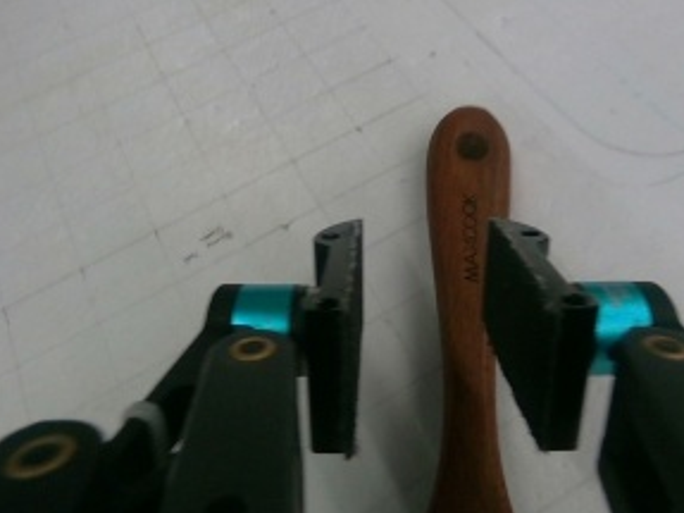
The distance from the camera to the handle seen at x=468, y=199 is 13.2cm.
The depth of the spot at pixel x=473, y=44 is 17.5cm.
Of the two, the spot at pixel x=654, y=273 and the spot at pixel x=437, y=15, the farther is the spot at pixel x=437, y=15.
